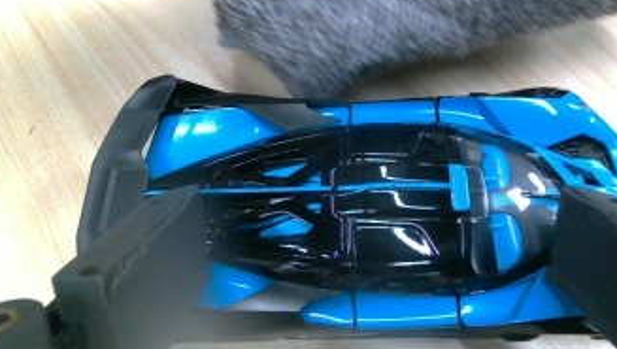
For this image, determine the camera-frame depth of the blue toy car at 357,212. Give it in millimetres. It's about 93mm away.
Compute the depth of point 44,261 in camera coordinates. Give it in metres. I'd say 0.134m.
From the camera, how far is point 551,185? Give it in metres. It's roughly 0.102m from the lens.
